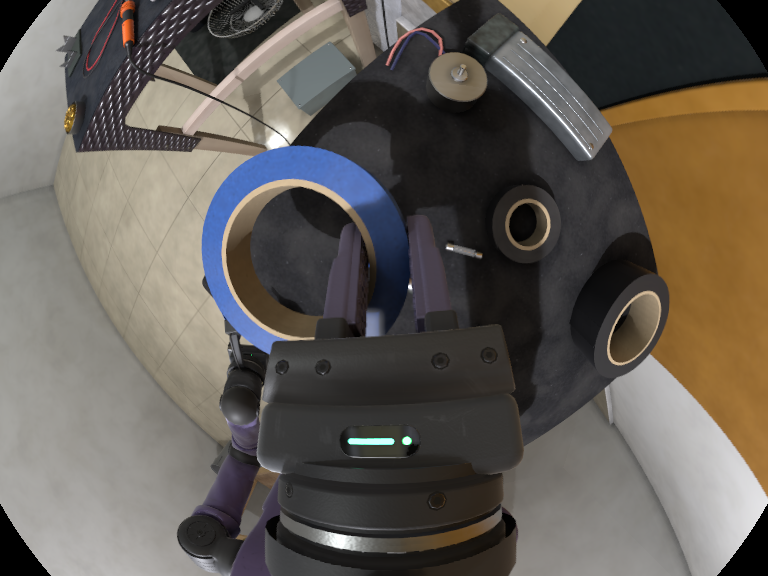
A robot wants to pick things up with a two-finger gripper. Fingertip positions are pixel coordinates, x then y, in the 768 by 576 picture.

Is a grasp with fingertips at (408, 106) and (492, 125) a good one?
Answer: No

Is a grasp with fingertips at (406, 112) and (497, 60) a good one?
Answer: Yes

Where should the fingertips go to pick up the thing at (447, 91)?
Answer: [[415, 67], [493, 102]]

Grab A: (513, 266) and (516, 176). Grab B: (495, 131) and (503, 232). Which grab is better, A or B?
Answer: A

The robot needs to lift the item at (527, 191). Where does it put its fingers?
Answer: [[506, 269], [532, 174]]

